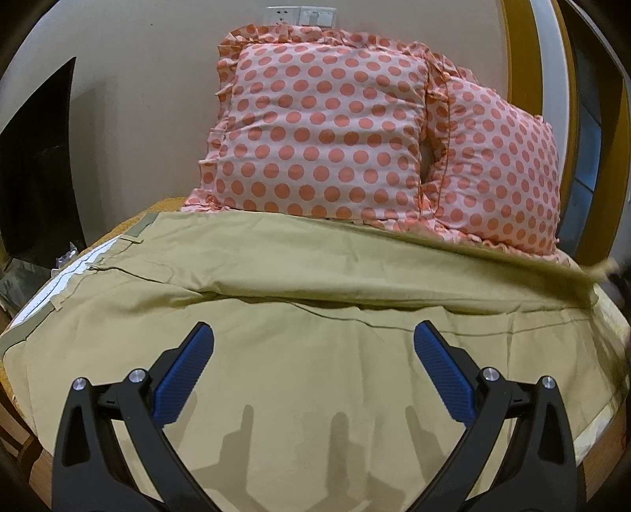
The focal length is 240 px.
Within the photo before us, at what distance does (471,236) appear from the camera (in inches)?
16.91

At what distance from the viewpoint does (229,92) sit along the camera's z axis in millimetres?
446

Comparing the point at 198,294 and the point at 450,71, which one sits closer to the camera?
the point at 198,294

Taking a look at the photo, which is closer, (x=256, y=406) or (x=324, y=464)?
(x=324, y=464)

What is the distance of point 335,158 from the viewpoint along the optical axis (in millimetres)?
417

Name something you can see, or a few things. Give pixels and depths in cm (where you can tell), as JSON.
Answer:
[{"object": "khaki pants", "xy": [299, 378], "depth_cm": 16.6}, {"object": "bed", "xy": [595, 443]}, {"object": "socket plate", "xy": [280, 15]}, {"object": "waistband", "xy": [59, 287]}]

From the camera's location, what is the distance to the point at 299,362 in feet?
0.586

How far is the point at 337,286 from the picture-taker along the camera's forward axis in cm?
23.8

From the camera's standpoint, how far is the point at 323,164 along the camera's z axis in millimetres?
419

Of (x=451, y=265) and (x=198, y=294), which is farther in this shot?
(x=451, y=265)

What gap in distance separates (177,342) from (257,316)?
7.9 centimetres

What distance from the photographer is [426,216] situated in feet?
1.467

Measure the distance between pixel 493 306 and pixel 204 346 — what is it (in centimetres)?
31.3

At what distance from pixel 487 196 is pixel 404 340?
40.2cm

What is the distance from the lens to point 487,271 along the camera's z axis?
0.316 m

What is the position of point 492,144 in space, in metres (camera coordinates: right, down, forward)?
(0.382, -0.243, 0.373)

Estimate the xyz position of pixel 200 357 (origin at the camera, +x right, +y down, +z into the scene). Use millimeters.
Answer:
(-50, 44, 92)

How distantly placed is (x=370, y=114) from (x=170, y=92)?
532 mm
